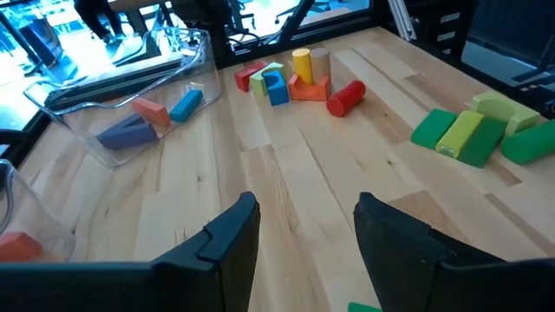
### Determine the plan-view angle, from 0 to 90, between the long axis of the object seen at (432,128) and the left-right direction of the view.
Approx. 44°.

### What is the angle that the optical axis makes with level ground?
Approx. 41°.

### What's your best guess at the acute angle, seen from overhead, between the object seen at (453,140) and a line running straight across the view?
Approx. 44°.

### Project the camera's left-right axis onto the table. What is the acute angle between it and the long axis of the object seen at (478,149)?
Approx. 45°.

